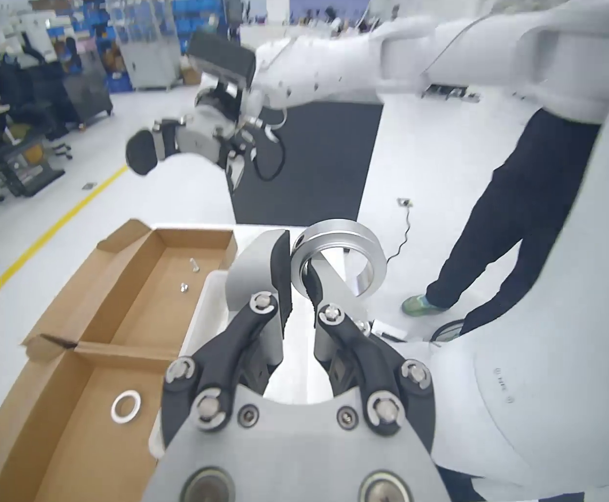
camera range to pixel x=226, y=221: 184.8 cm.
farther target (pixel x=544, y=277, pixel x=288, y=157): Pixel x=288, y=157.
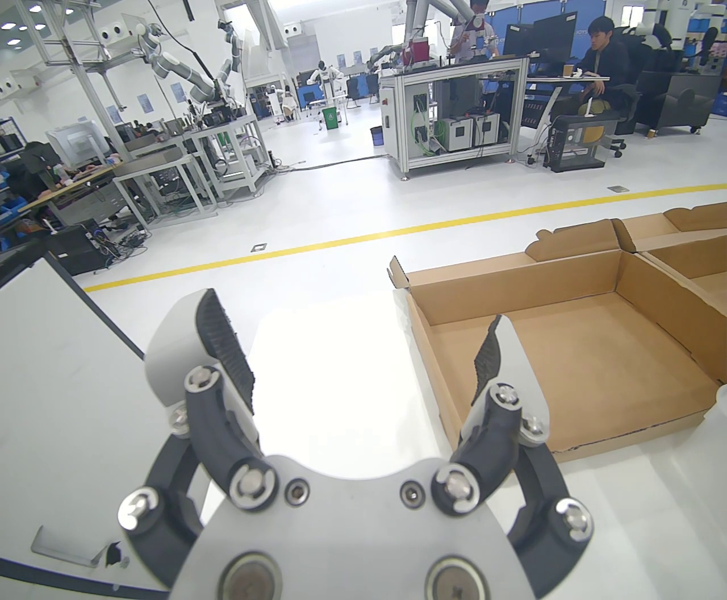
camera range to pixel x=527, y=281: 37.9 cm.
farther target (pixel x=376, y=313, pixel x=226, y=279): Pixel x=226, y=279.
